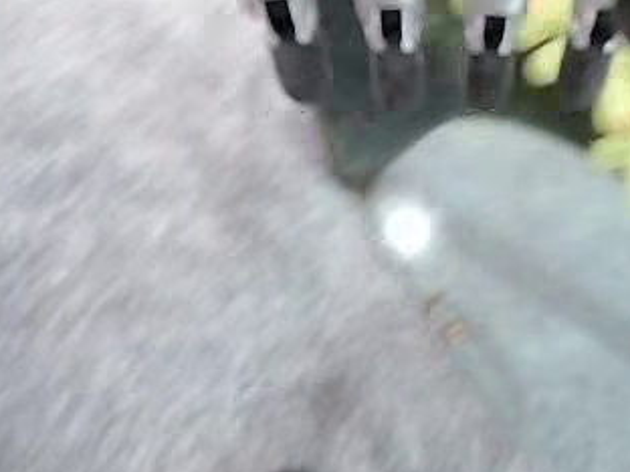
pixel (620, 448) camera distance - 0.645 m
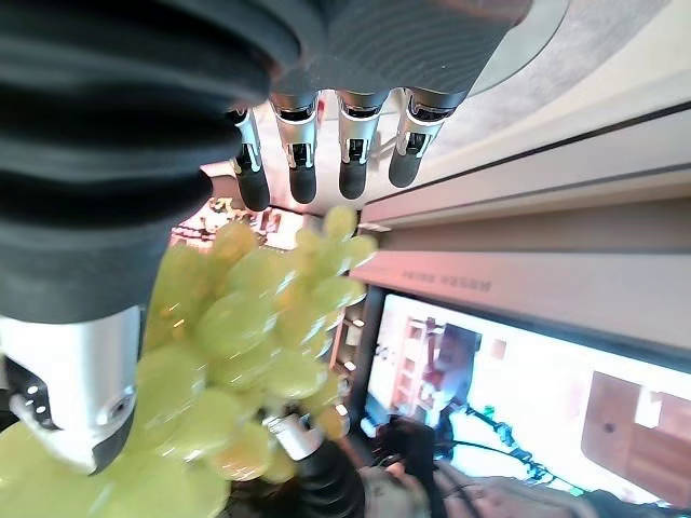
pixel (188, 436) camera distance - 0.129 m
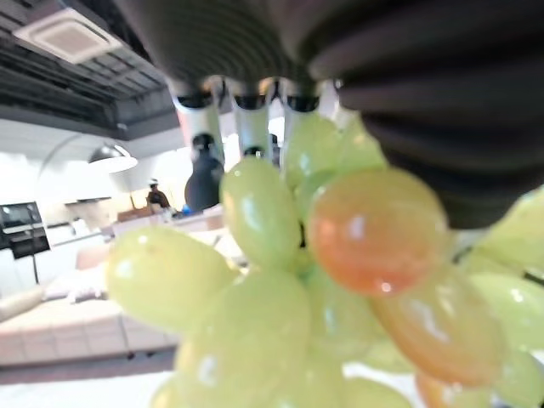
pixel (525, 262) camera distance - 0.088 m
